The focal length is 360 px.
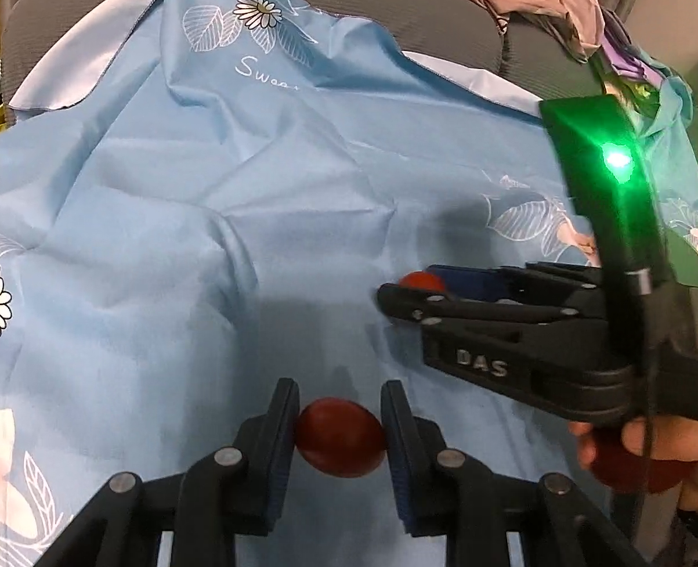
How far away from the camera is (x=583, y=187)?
87 mm

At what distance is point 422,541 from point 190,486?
0.123m

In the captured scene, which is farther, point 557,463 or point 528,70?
point 528,70

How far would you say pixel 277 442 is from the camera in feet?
0.275

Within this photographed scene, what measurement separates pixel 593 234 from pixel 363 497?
0.462 feet

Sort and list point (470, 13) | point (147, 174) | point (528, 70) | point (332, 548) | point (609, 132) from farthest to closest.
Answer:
point (528, 70), point (470, 13), point (147, 174), point (332, 548), point (609, 132)

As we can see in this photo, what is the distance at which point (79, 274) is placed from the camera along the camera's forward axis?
0.148 m

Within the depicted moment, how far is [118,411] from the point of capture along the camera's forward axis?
13.0 centimetres

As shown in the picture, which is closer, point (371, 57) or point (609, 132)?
point (609, 132)

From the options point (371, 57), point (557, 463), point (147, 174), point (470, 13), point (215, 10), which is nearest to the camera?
point (557, 463)

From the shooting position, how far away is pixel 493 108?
1.567 feet

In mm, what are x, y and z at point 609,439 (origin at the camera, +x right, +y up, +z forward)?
(111, -64, 110)

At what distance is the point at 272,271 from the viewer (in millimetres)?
202

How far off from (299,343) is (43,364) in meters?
0.142

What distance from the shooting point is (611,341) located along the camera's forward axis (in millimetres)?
89

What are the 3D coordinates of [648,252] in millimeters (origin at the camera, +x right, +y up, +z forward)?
(86, 10, 75)

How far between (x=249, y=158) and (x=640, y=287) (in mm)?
251

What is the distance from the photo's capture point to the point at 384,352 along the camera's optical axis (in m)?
0.191

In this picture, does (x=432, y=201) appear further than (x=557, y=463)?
Yes

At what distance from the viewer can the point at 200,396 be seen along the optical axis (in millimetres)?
130

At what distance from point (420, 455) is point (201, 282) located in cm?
12.0

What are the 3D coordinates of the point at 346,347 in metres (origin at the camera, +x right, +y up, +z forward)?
(-0.002, -0.034, 0.188)

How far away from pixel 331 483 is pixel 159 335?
0.331 ft
